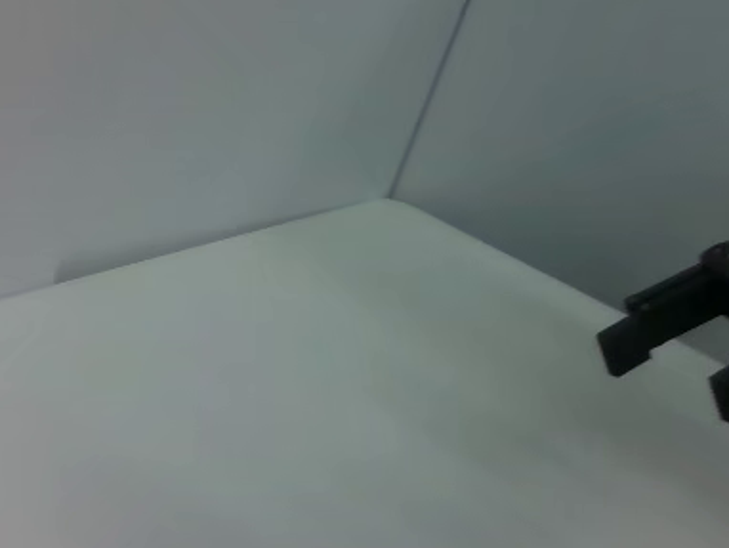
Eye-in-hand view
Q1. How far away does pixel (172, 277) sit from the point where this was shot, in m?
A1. 0.646

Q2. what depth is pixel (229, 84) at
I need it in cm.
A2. 63.1

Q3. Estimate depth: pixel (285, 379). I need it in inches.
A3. 23.0

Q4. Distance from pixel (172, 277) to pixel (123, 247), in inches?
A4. 1.4

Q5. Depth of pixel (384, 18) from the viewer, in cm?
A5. 75.2

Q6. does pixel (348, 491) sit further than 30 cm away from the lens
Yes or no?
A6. Yes.

